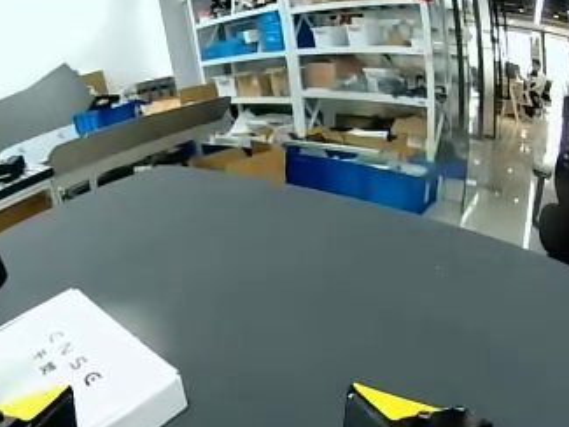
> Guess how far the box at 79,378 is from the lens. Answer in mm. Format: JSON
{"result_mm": 233}
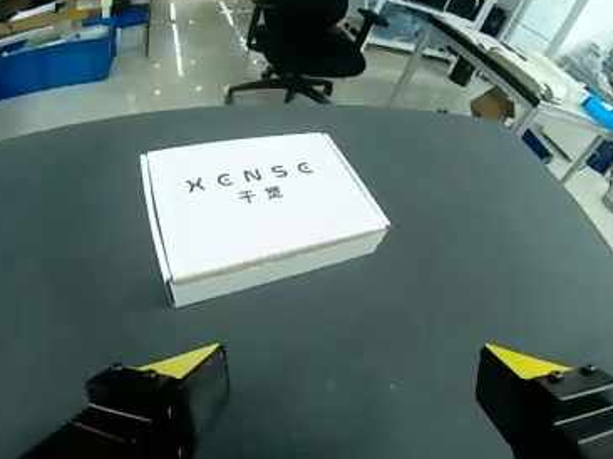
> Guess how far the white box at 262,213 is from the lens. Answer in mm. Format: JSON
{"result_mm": 301}
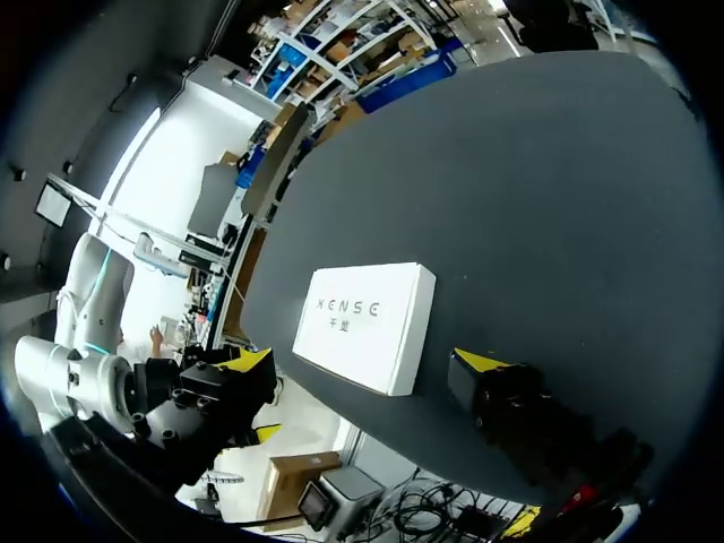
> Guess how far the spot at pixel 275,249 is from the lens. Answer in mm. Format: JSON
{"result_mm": 674}
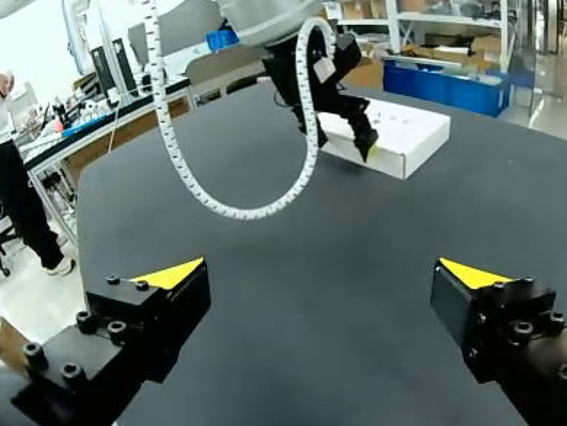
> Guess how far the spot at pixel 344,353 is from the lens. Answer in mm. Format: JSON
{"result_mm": 231}
